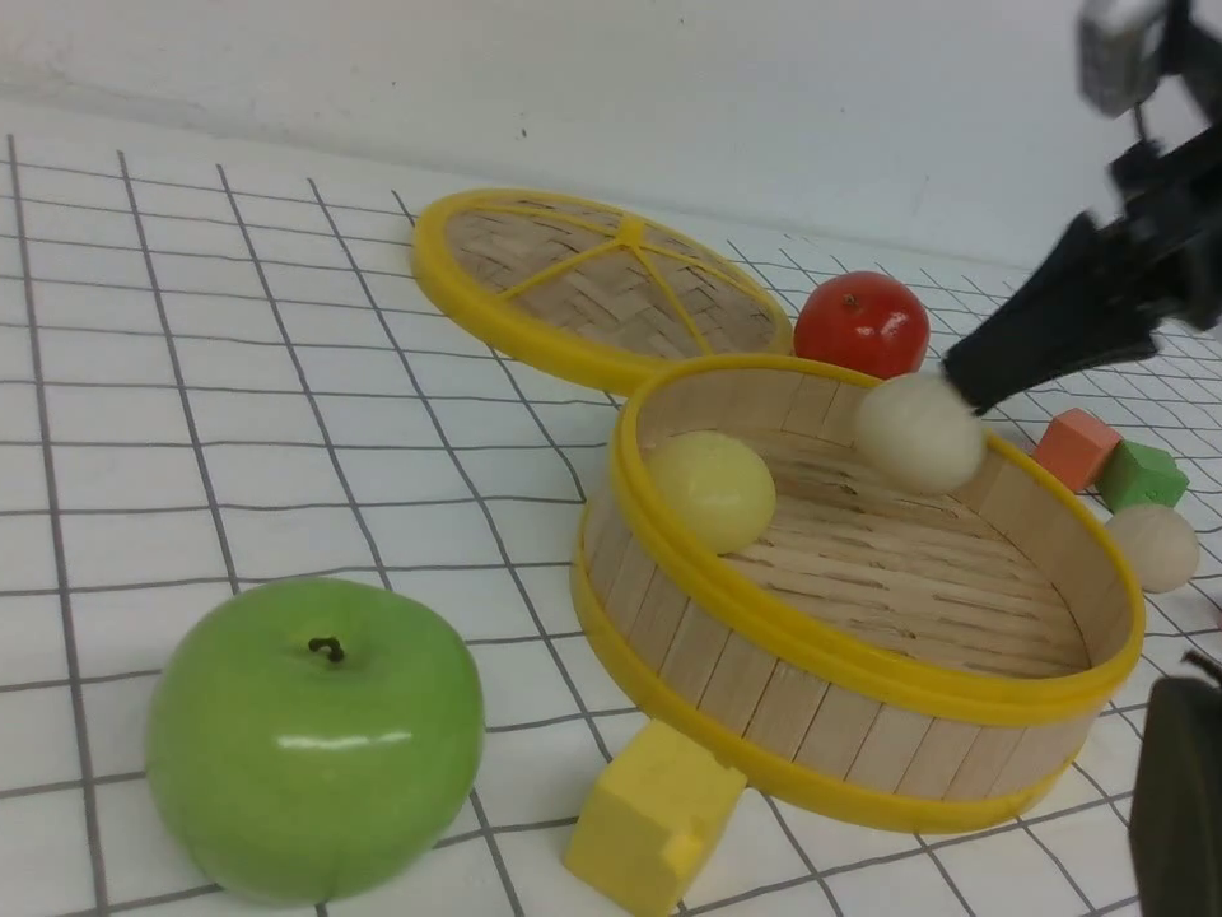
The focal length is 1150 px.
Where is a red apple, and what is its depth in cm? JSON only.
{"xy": [863, 325], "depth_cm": 63.1}
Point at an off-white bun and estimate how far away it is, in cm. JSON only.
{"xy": [918, 440], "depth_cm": 48.1}
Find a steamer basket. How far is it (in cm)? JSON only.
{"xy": [856, 688], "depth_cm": 35.9}
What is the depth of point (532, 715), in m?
0.38
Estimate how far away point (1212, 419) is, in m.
0.90
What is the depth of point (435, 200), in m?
0.69
